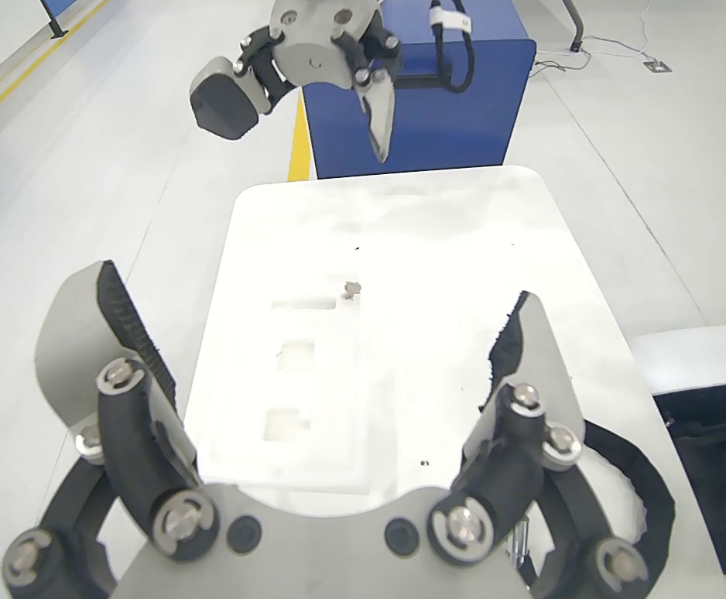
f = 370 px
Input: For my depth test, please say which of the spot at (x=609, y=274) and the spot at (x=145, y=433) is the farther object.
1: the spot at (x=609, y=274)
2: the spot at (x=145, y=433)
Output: 1
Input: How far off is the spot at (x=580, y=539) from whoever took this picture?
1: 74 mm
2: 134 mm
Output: 1
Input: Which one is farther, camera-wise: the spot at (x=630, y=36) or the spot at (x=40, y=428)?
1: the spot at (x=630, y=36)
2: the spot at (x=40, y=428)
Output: 1
